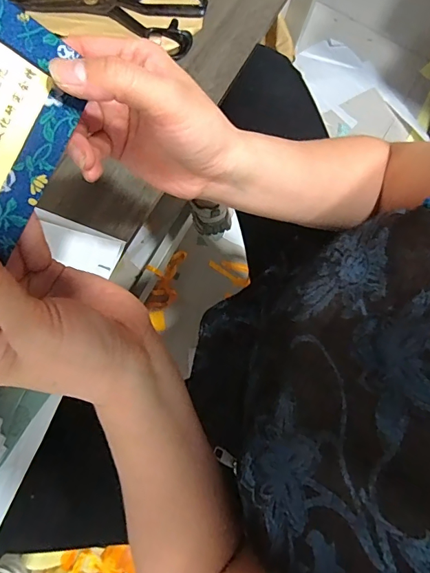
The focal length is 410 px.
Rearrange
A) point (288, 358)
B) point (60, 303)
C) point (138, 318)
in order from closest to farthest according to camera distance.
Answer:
point (60, 303)
point (138, 318)
point (288, 358)

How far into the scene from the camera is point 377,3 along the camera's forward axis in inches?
49.85

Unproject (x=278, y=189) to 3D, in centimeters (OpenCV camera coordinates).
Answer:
(4.6, -7.3, 29.9)

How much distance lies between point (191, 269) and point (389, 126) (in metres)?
0.73

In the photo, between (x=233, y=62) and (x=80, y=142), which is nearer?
(x=80, y=142)

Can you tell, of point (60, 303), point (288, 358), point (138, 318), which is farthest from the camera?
point (288, 358)

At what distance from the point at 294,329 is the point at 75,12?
429 mm

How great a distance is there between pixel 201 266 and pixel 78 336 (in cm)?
95.5

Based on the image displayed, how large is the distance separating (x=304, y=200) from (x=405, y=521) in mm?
210

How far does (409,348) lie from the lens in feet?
0.74

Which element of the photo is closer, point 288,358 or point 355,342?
point 355,342

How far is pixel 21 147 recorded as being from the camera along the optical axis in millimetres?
192

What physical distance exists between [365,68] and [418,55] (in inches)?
7.71

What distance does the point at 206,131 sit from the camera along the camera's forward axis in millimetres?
222

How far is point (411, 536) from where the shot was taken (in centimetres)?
20.0

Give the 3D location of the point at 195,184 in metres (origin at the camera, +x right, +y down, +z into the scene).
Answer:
(-0.013, -0.067, 0.261)

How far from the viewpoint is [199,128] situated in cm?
21.7

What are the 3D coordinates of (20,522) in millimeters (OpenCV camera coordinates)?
(-216, 257, 482)

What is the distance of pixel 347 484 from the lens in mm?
233

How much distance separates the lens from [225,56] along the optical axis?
1.488 feet

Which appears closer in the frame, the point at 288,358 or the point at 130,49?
the point at 130,49

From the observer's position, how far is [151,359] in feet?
0.79

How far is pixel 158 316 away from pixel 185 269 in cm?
14.7
